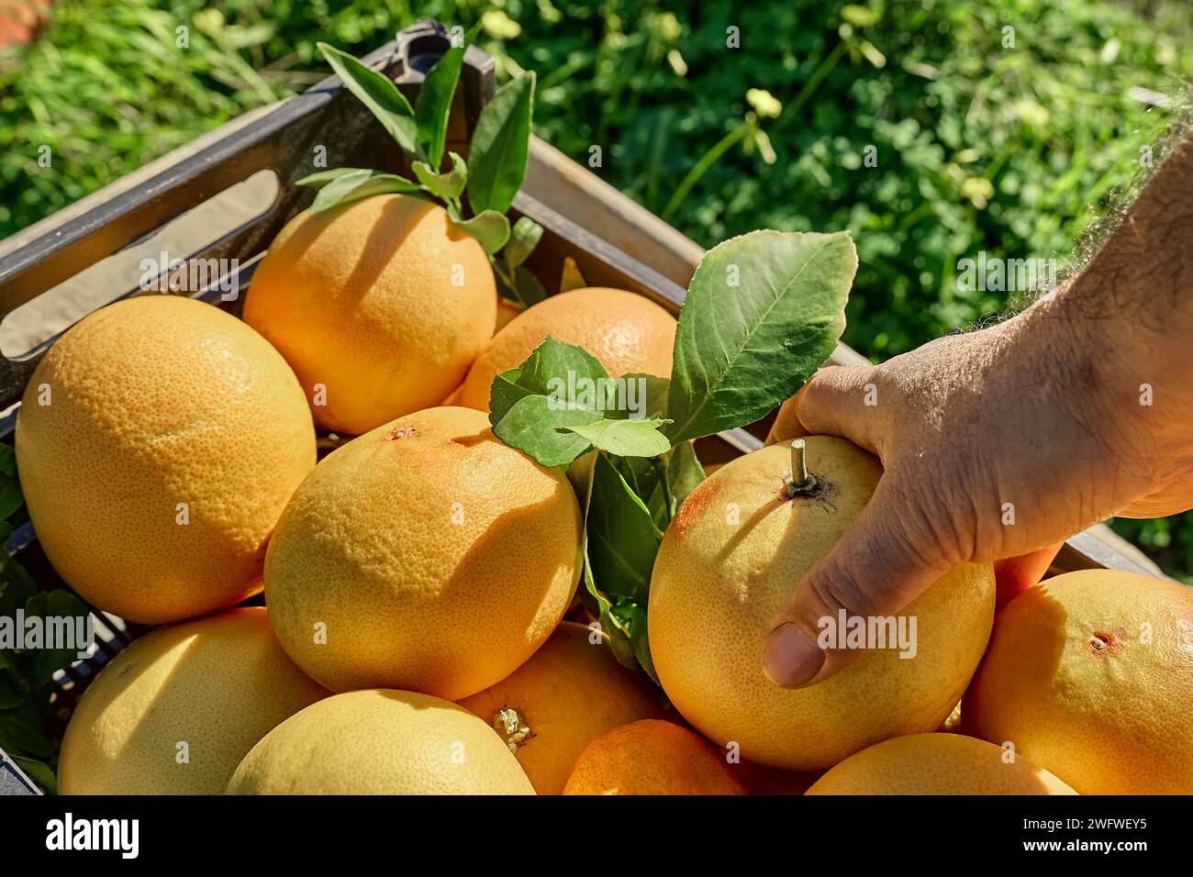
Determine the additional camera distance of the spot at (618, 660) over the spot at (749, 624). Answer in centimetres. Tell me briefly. The gap is 7.9 cm.
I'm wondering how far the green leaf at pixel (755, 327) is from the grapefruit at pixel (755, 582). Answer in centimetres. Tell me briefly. I get 10.1 cm.
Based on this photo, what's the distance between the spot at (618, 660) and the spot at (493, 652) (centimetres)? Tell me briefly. 6.0 cm or so.
